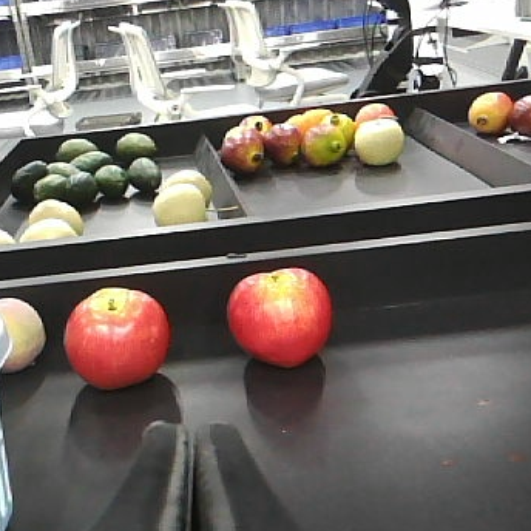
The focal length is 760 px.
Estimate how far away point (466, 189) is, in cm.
117.3
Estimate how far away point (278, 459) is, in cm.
59.1
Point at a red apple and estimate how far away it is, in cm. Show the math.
Pixel: (280, 312)
Edges: (227, 317), (331, 317)
Size in the image = 331 - 227 = 104 px
Real size ≈ 9.6 cm
Depth = focal length * real size / size in the image = 760 * 9.6 / 104 = 70.2 cm
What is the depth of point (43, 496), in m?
0.583
